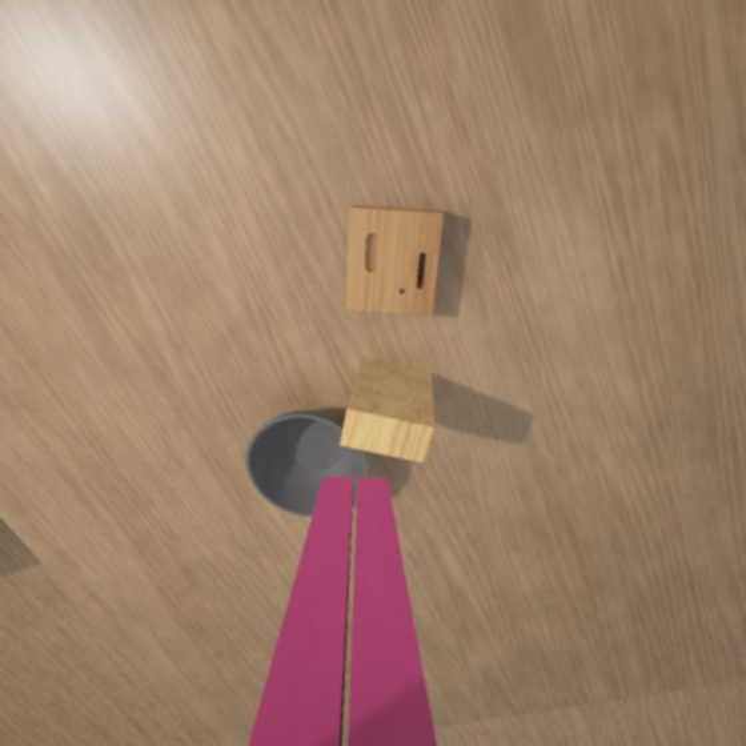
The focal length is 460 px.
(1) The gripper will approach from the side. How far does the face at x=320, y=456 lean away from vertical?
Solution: About 89 deg
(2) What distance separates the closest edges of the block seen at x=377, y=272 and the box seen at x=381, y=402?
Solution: About 2 inches
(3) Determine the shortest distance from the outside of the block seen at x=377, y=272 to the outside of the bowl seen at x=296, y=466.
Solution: About 4 inches
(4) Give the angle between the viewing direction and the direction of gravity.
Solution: About 25 deg
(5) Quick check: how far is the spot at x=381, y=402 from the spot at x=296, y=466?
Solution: About 6 inches
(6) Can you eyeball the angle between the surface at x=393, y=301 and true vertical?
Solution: About 89 deg
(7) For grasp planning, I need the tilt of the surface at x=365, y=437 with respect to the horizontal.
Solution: About 0 deg
